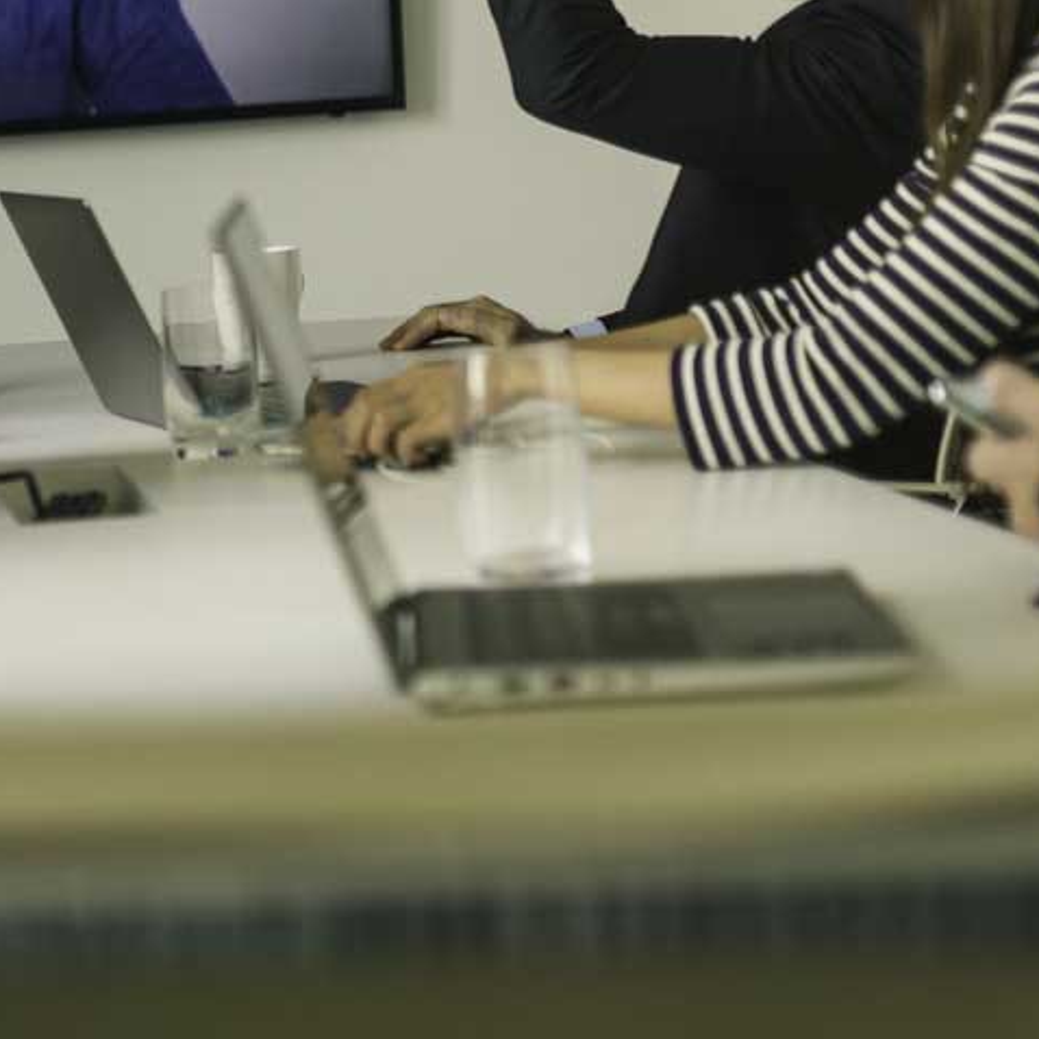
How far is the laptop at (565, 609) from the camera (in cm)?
128.0
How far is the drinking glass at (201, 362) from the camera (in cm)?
217.4
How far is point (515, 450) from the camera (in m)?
1.569
